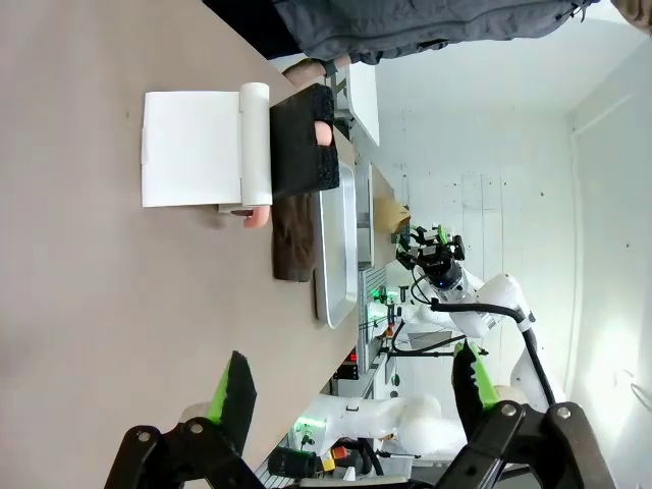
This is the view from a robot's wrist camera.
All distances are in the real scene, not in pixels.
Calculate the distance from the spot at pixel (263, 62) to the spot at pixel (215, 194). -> 31.1 cm.
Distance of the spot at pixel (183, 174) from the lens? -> 29.2 cm.
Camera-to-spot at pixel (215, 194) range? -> 30.2 cm.
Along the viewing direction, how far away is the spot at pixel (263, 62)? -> 49.4 cm.
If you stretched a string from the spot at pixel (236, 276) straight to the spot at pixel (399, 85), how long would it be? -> 405.0 cm.
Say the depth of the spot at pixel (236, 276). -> 43.9 cm.
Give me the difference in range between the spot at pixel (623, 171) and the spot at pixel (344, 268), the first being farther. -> 136.8 cm.
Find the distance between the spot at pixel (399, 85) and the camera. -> 382.0 cm.
